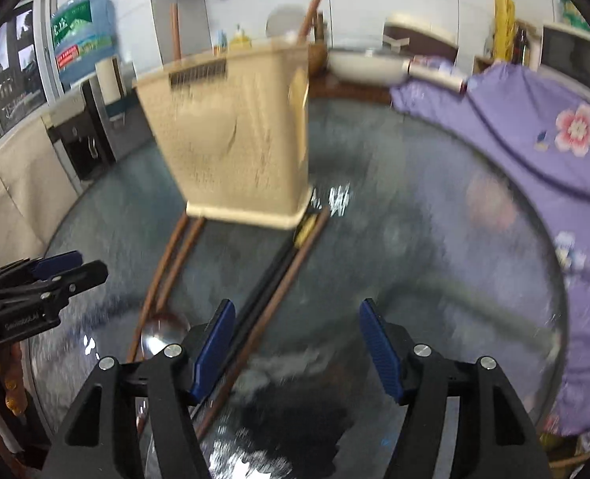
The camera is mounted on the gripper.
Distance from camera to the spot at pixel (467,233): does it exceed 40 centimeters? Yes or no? no
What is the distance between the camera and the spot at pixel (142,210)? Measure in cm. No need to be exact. 28 centimeters.
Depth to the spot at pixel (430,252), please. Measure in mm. The spot at pixel (430,252) sits about 194 millimeters away.
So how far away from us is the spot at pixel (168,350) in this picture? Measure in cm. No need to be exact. About 7 centimeters from the camera.
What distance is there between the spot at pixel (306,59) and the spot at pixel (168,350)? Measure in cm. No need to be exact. Close to 20 centimeters.
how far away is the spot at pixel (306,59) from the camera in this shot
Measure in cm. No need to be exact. Its depth is about 15 centimeters.
